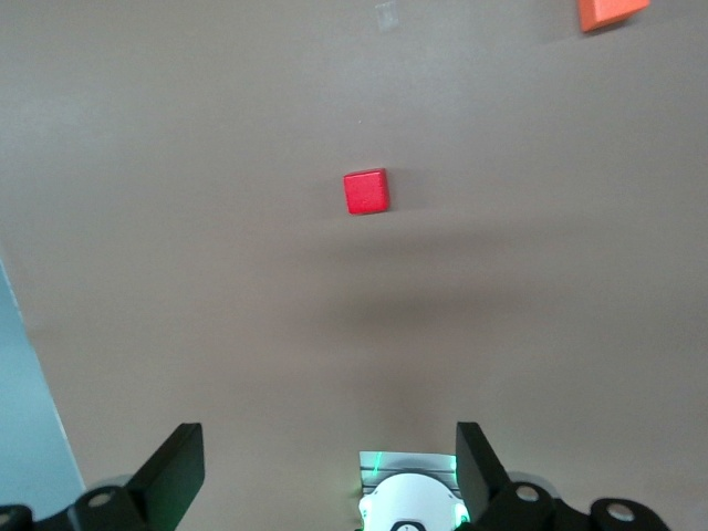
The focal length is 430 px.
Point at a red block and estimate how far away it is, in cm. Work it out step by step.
Location: (365, 190)
Edge pixels: (364, 171), (370, 214)
Apparent size = √((370 - 364)² + (214 - 171)²) = 43 px
Actual size ≈ 5.4 cm
Distance = focal length × actual size / apparent size = 430 × 5.4 / 43 = 54.0 cm
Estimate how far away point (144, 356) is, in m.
0.733
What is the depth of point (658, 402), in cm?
61.1
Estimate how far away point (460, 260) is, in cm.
59.3
